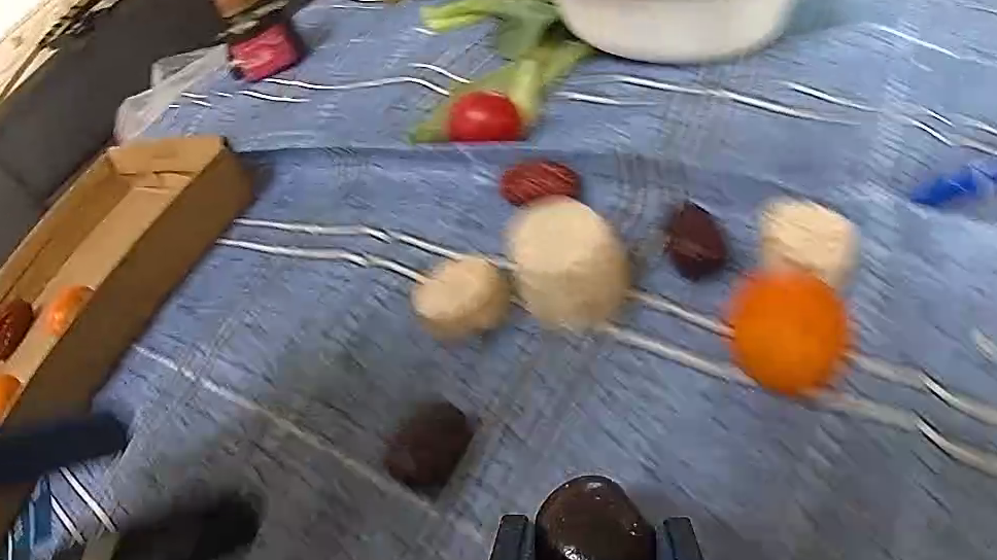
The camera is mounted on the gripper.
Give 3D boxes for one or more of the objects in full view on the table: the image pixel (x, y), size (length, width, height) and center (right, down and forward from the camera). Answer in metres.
- beige round ball: [570, 267]; [0.032, 0.029, 0.029]; [0.022, -0.002, 0.184] m

